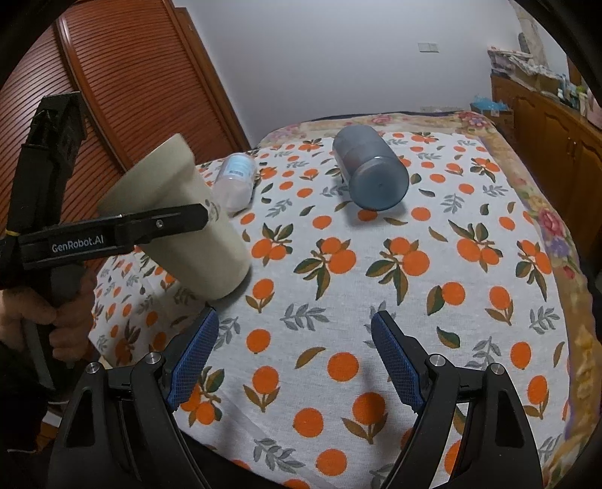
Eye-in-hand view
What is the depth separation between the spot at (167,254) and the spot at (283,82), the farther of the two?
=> 1608 millimeters
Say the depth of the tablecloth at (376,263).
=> 187 millimeters
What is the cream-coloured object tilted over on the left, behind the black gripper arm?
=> It is a cream-coloured cup.
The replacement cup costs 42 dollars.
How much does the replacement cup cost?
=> The replacement cup costs 42 dollars.
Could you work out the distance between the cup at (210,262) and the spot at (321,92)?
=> 2169 millimeters
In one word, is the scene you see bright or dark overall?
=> Bright
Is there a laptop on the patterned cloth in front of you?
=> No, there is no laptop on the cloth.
